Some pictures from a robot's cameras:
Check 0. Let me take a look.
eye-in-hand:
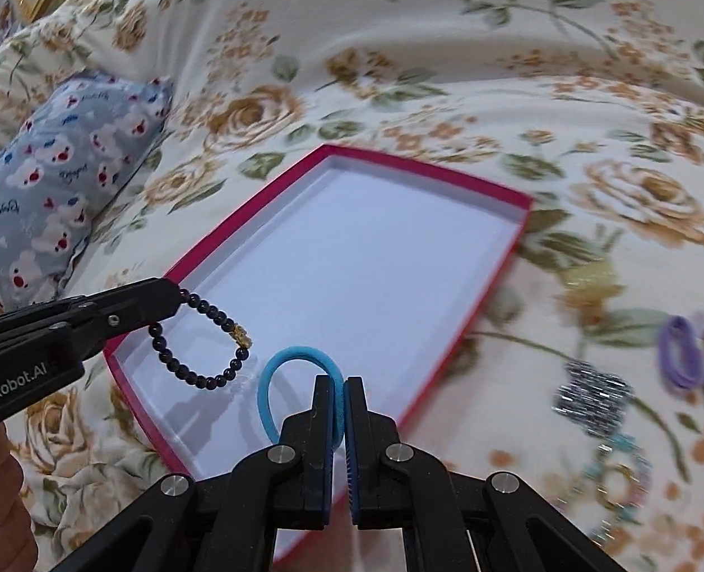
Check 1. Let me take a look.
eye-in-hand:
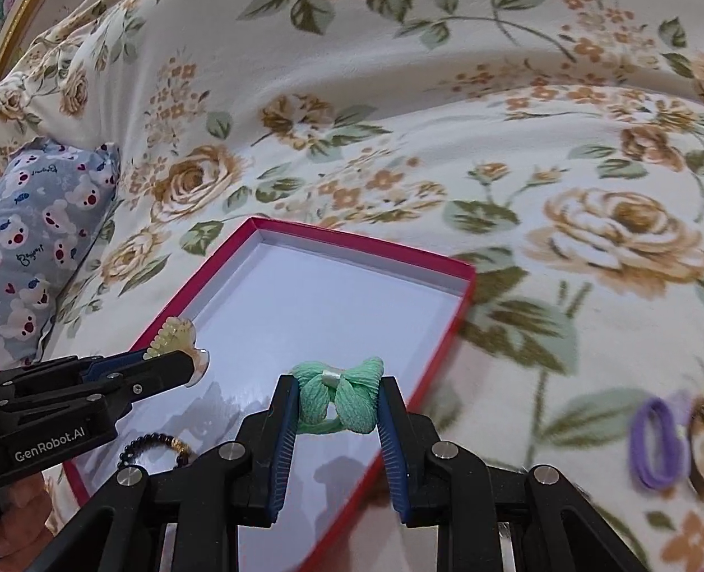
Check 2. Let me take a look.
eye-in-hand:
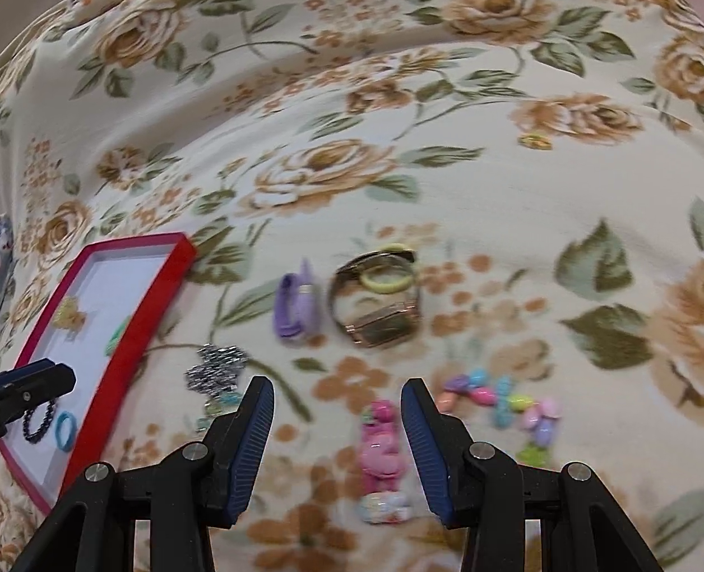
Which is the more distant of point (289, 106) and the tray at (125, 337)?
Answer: Point (289, 106) is farther.
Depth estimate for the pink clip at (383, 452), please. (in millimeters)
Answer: Depth: 141 mm.
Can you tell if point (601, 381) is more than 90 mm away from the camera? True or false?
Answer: True
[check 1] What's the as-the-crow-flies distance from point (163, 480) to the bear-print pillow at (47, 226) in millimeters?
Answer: Around 647 mm.
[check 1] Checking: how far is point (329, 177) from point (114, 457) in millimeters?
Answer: It's about 357 mm.
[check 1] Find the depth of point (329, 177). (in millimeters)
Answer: Point (329, 177) sits about 381 mm away.
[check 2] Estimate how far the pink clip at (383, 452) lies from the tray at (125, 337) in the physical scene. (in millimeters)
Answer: roughly 221 mm
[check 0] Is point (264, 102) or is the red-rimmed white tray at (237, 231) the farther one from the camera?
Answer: I'd go with point (264, 102).
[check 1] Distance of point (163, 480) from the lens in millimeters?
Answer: 61 mm from the camera.
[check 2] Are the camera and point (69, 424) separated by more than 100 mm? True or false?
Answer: True
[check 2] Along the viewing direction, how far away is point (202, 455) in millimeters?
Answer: Somewhere near 72 mm.
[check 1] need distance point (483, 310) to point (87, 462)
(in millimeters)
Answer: 346 mm or so.
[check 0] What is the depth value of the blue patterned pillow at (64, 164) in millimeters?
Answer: The blue patterned pillow at (64, 164) sits about 412 mm away.
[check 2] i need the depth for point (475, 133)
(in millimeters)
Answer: Close to 290 mm.
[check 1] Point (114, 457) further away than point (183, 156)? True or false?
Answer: False
